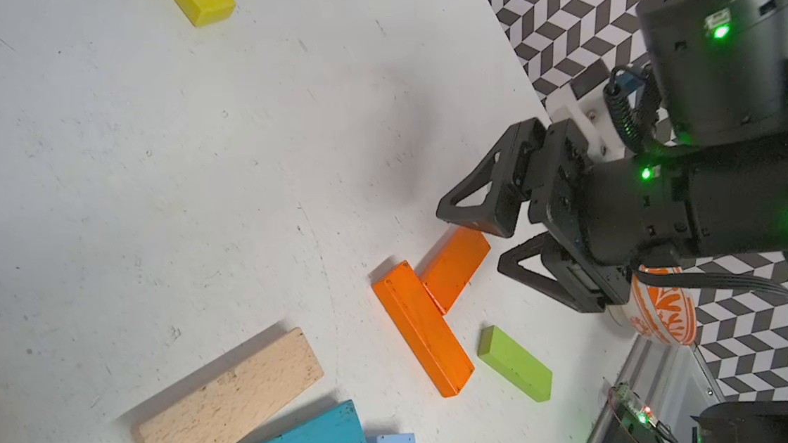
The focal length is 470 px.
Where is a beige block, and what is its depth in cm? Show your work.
Location: (217, 415)
Endpoints: (213, 379), (247, 434)
Size in the image = sqrt((247 - 213)^2 + (434 - 379)^2) = 65 px
True size: about 3.0 cm
Depth = focal length * true size / size in the image = 470 * 3.0 / 65 = 21.7 cm
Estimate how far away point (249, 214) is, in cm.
27.8
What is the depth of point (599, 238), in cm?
25.7
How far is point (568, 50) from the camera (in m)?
0.601
